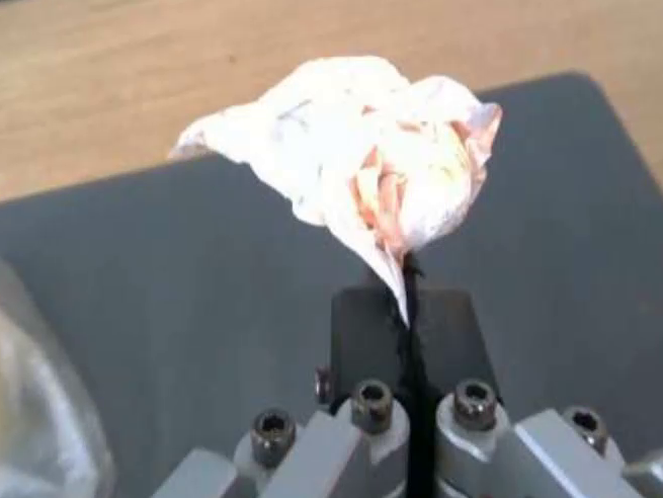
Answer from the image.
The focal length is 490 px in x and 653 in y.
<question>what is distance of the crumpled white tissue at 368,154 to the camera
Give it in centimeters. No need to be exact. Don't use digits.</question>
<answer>twelve centimetres</answer>
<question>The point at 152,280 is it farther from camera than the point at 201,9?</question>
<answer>nope</answer>
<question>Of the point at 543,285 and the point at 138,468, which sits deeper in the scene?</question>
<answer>the point at 543,285</answer>
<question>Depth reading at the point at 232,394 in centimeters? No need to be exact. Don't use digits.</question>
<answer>twenty centimetres</answer>
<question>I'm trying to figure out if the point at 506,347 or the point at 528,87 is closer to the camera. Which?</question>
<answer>the point at 506,347</answer>
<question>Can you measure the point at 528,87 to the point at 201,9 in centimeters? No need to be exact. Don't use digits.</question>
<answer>twenty-one centimetres</answer>
